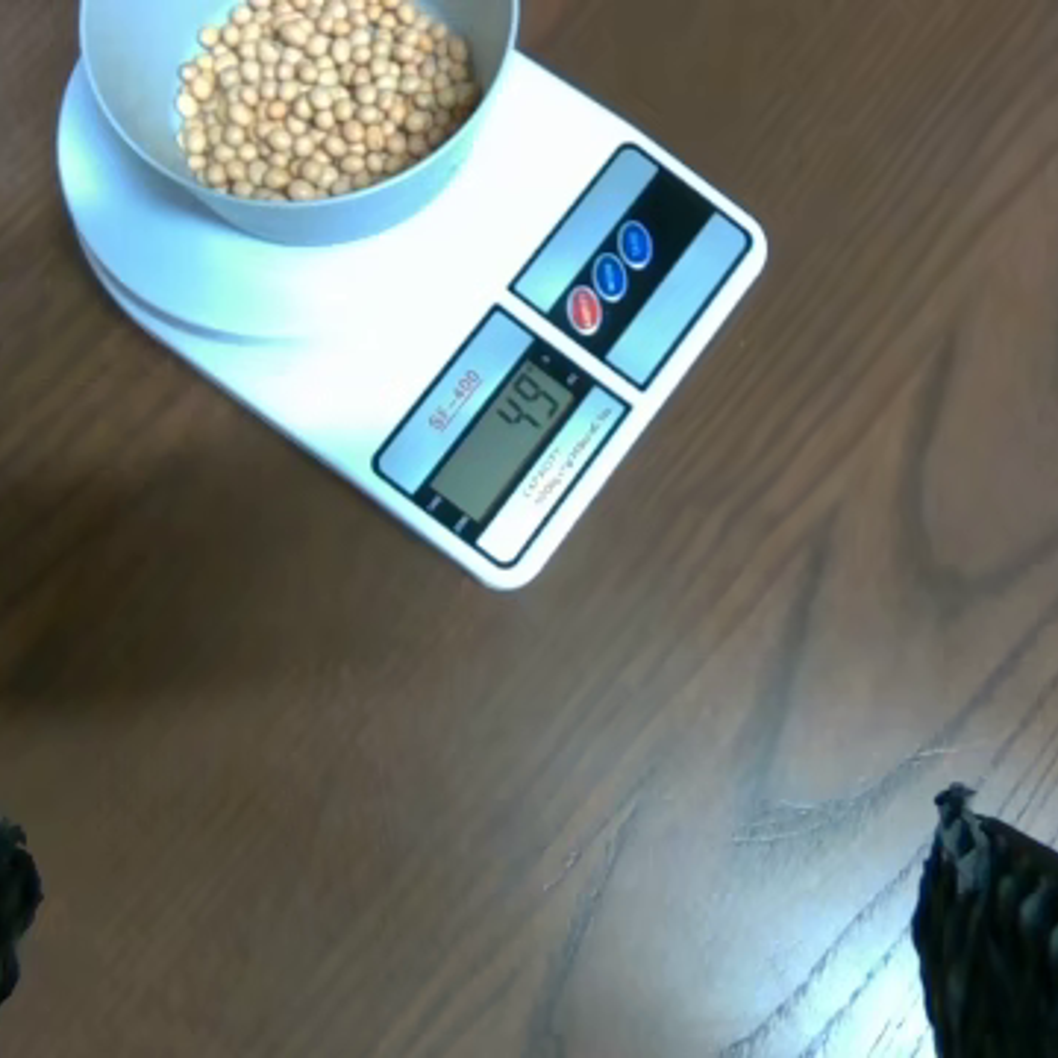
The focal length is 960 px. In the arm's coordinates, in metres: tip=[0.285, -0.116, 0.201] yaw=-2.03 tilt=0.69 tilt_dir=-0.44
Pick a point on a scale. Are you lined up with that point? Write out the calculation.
Scale: at (412, 324)
Spot straight below the gripper: (485, 790)
Error right in the image ≈ -0.024 m
Error up in the image ≈ 0.143 m
Image right, in the arm's axes = (cos(yaw), sin(yaw)) = (cos(-2.03), sin(-2.03)) = (-0.443, -0.896)
Image up, in the arm's axes = (-sin(yaw), cos(yaw)) = (0.896, -0.443)
Move = error right × image right + error up × image up = -0.024 × (-0.443, -0.896) + 0.143 × (0.896, -0.443) = (0.139, -0.042) m
Target = tip + move = (0.285, -0.116) + (0.139, -0.042) = (0.424, -0.158) m
Distance to move = √(0.139² + (-0.042)²) = 0.145 m
Lined up (within 0.02 m)? 0.145 ≥ 0.02, so no
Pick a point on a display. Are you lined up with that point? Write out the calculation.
Display: at (509, 412)
Spot straight below the gripper: (485, 790)
Error right in the image ≈ 0.007 m
Error up in the image ≈ 0.116 m
Image right, in the arm's axes = (cos(yaw), sin(yaw)) = (cos(-2.03), sin(-2.03)) = (-0.443, -0.896)
Image up, in the arm's axes = (-sin(yaw), cos(yaw)) = (0.896, -0.443)
Move = error right × image right + error up × image up = 0.007 × (-0.443, -0.896) + 0.116 × (0.896, -0.443) = (0.101, -0.058) m
Target = tip + move = (0.285, -0.116) + (0.101, -0.058) = (0.386, -0.174) m
Distance to move = √(0.101² + (-0.058)²) = 0.116 m
Lined up (within 0.02 m)? 0.116 ≥ 0.02, so no
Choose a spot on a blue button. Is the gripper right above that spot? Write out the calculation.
Blue button: at (606, 271)
Spot straight below the gripper: (485, 790)
Error right in the image ≈ 0.039 m
Error up in the image ≈ 0.164 m
Image right, in the arm's axes = (cos(yaw), sin(yaw)) = (cos(-2.03), sin(-2.03)) = (-0.443, -0.896)
Image up, in the arm's axes = (-sin(yaw), cos(yaw)) = (0.896, -0.443)
Move = error right × image right + error up × image up = 0.039 × (-0.443, -0.896) + 0.164 × (0.896, -0.443) = (0.130, -0.108) m
Target = tip + move = (0.285, -0.116) + (0.130, -0.108) = (0.415, -0.224) m
Distance to move = √(0.130² + (-0.108)²) = 0.169 m
Lined up (within 0.02 m)? 0.169 ≥ 0.02, so no
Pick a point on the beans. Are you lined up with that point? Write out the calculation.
Beans: at (318, 86)
Spot straight below the gripper: (485, 790)
Error right in the image ≈ -0.051 m
Error up in the image ≈ 0.206 m
Image right, in the arm's axes = (cos(yaw), sin(yaw)) = (cos(-2.03), sin(-2.03)) = (-0.443, -0.896)
Image up, in the arm's axes = (-sin(yaw), cos(yaw)) = (0.896, -0.443)
Move = error right × image right + error up × image up = -0.051 × (-0.443, -0.896) + 0.206 × (0.896, -0.443) = (0.207, -0.046) m
Target = tip + move = (0.285, -0.116) + (0.207, -0.046) = (0.492, -0.162) m
Distance to move = √(0.207² + (-0.046)²) = 0.212 m
Lined up (within 0.02 m)? 0.212 ≥ 0.02, so no
